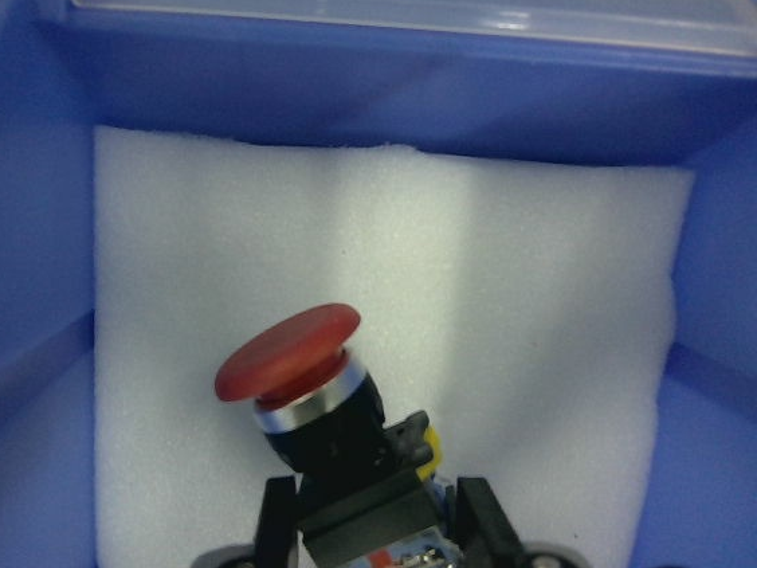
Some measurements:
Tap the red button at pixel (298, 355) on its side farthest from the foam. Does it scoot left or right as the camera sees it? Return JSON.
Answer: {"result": "right"}
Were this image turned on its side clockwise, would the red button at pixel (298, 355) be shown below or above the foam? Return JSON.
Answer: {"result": "above"}
